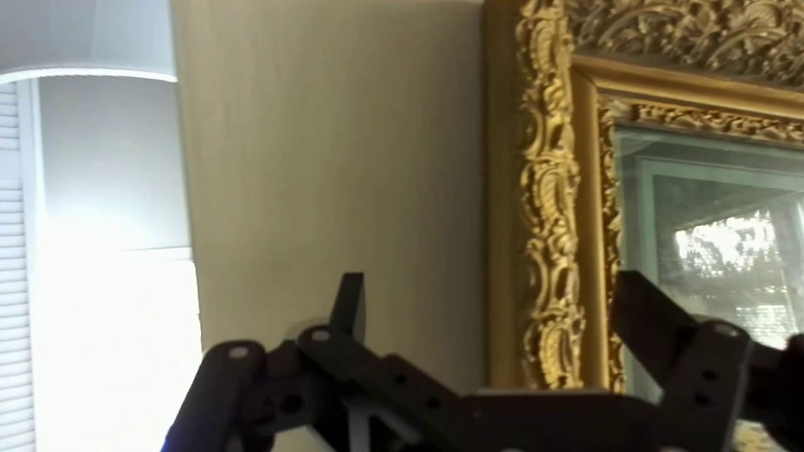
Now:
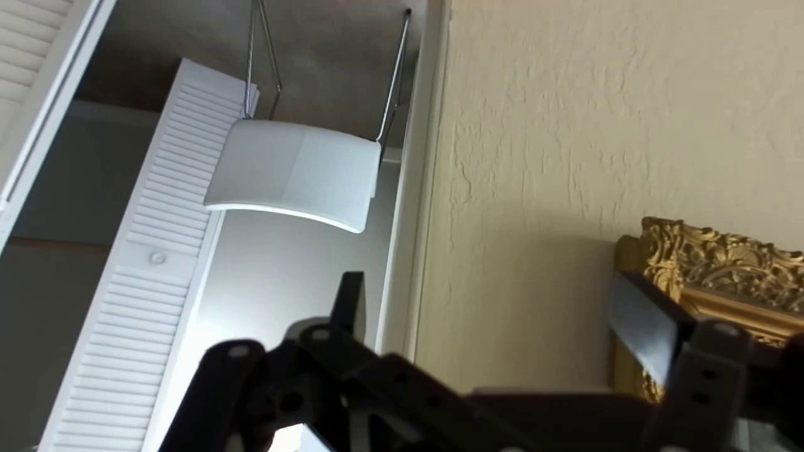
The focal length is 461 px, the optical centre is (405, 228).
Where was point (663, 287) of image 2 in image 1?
[545, 50]
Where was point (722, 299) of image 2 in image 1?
[624, 65]
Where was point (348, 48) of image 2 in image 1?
out of view
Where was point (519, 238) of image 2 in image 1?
[336, 18]
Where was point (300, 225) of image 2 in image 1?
[148, 92]
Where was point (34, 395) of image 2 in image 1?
out of view
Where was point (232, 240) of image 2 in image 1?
[63, 122]
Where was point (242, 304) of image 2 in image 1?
[102, 197]
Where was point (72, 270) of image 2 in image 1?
out of view
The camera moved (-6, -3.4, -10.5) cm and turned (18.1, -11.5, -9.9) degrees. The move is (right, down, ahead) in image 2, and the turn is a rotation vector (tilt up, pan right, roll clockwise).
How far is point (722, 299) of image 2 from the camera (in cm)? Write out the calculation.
In image 1: (624, 65)
Lens distortion: small
Without the rotation = (624, 65) rotated by (-18.1, 11.5, 9.9) degrees = (751, 257)
Shift in y = 257 - 299 = -42 px
Pixels from centre = 257 - 228 = 29 px
Depth = (focal length * move down - pixels from centre * move ahead) / shift = (461 * (-3.4) - 29 * (-10.5)) / (-42) = (-1567.4 - (-304.5)) / (-42) = -1262.9 / (-42) = 30.1 cm
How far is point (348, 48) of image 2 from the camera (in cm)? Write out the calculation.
In image 1: out of view, so can't triangulate
Estimated depth ≈ 172.9 cm
